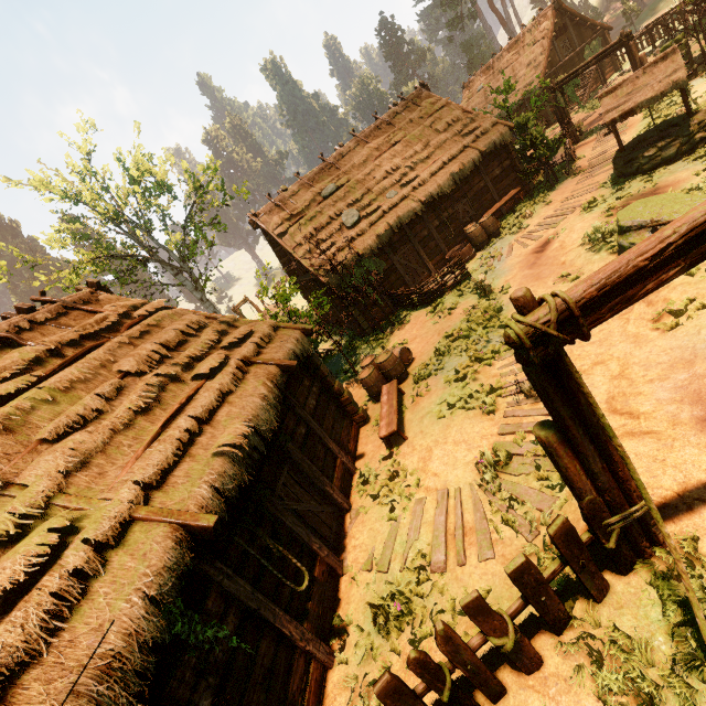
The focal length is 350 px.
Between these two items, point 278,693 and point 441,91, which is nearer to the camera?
point 278,693

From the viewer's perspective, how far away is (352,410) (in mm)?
10523

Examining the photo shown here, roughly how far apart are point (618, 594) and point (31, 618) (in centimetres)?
622

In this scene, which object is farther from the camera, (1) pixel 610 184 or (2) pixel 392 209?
(2) pixel 392 209

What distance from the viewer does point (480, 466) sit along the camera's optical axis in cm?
666

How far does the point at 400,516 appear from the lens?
7094 mm

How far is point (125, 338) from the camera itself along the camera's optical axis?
790cm

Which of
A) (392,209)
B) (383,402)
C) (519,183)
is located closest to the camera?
(383,402)

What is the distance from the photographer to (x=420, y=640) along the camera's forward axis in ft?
16.8

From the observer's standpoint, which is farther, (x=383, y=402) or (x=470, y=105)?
(x=470, y=105)

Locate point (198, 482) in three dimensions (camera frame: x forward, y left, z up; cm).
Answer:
(509, 223, -187)

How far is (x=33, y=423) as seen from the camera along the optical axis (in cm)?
558

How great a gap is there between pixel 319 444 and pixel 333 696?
4446 mm

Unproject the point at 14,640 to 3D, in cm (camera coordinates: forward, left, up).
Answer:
(319, 306, -260)

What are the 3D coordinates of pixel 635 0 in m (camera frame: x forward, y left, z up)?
(43.34, -34.74, 43.28)

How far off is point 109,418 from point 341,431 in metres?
5.50

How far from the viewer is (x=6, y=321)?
7.83 meters

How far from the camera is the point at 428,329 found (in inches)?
534

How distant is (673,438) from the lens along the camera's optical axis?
205 inches

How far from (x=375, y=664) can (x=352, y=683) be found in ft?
1.38

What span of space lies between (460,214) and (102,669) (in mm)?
19452

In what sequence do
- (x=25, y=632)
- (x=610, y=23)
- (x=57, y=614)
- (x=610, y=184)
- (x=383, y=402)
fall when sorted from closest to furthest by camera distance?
1. (x=25, y=632)
2. (x=57, y=614)
3. (x=383, y=402)
4. (x=610, y=184)
5. (x=610, y=23)

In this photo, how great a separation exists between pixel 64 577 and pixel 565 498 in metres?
6.49
